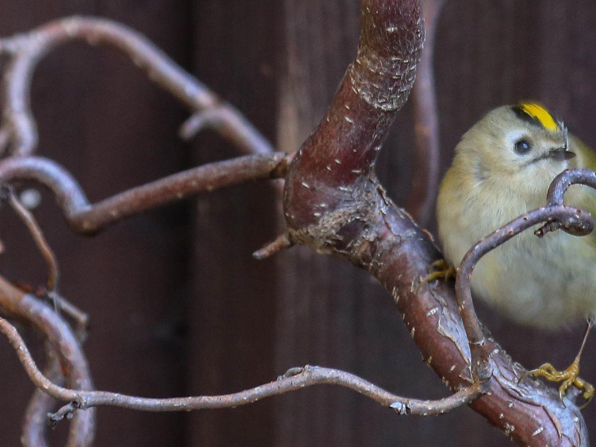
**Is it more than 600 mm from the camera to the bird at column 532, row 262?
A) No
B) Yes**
A

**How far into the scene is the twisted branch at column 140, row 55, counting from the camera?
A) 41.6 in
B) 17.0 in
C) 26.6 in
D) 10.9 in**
D

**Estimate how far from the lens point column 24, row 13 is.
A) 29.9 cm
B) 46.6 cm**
A

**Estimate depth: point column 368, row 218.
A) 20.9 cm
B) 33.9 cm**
A

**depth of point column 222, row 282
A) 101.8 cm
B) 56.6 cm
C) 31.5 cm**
C

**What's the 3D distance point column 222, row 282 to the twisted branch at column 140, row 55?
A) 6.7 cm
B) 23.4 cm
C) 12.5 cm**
A

